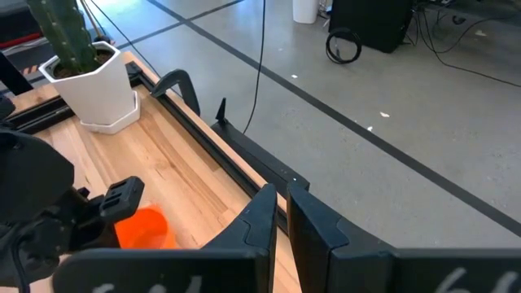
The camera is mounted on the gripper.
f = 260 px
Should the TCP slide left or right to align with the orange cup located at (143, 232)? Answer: left
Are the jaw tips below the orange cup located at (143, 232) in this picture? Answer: no
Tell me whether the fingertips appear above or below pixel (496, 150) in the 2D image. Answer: below
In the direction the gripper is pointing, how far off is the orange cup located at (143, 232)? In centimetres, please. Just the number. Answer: 22.6
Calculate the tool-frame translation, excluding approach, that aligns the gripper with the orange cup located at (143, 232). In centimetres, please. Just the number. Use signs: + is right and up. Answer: (-18.1, -20.2)
